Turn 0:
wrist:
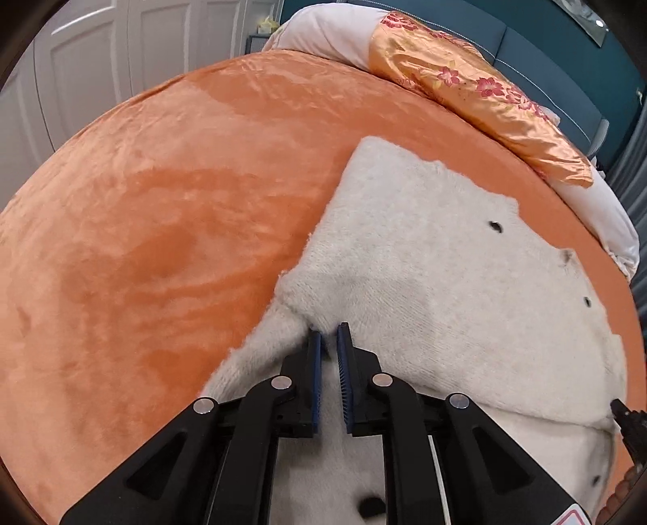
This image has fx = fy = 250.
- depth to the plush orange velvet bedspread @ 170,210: 14 cm
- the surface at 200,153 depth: 18 cm
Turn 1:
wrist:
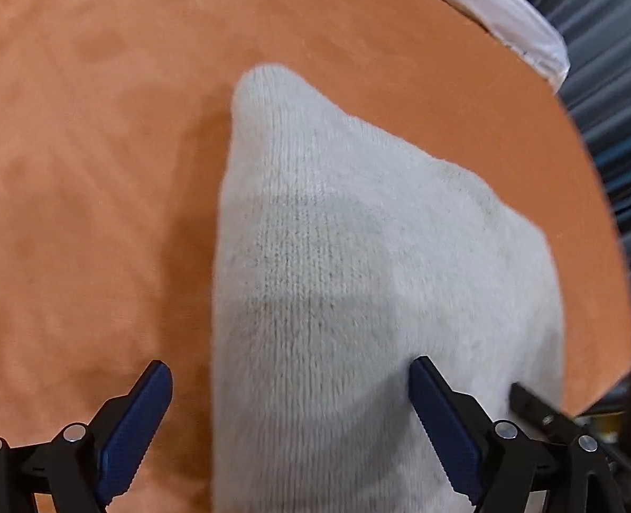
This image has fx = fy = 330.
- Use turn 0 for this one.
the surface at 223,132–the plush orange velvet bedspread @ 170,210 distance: 11 cm
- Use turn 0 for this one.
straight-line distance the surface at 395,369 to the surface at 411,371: 1 cm
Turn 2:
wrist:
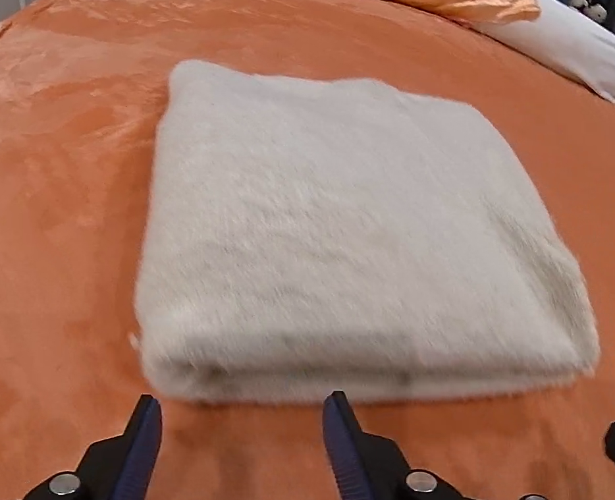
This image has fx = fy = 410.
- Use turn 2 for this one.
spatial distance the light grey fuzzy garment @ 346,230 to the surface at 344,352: 5 cm
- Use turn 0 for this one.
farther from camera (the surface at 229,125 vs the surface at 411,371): the surface at 229,125
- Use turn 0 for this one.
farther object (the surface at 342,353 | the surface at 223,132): the surface at 223,132
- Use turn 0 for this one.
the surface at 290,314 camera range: 12 cm
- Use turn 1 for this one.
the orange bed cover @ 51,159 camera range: 14 cm
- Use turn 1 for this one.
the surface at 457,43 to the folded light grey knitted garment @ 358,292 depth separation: 35 cm
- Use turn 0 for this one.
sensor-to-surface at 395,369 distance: 12 cm
